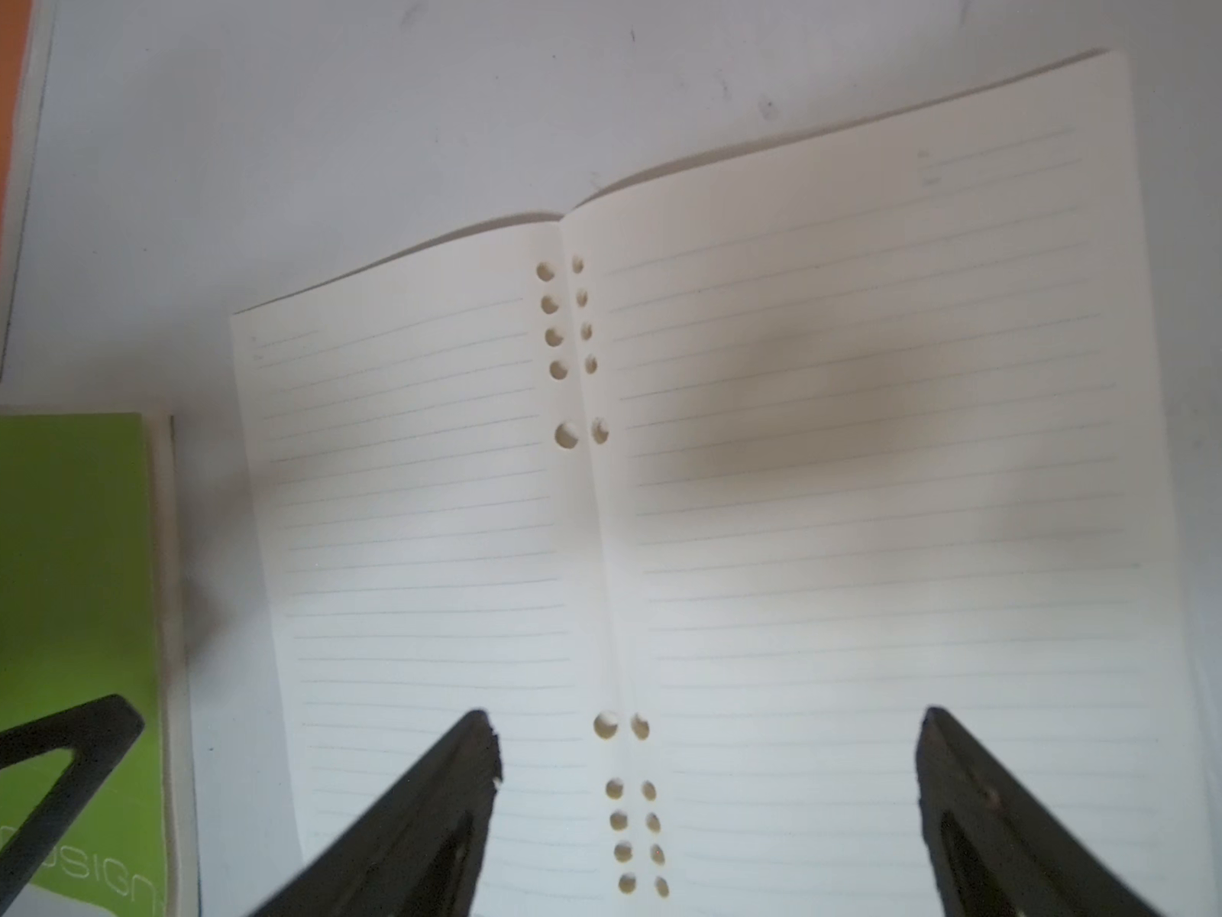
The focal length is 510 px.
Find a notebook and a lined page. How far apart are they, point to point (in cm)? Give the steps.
Notebook: pixel (712, 466), depth ≈ 15.5 cm
Lined page: pixel (880, 466), depth ≈ 14.4 cm
Difference in the image plane ≈ 4.6 cm
Depth difference = 15.5 − 14.4 = 1.1 cm
Straight-line distance = √(difference in the image plane² + depth difference²) = √(4.6² + 1.1²) = 4.7 cm
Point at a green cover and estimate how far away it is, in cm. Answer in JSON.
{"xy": [82, 628], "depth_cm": 23.0}
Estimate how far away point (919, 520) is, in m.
0.142
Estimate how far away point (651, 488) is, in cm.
16.0
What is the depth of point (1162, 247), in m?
0.125
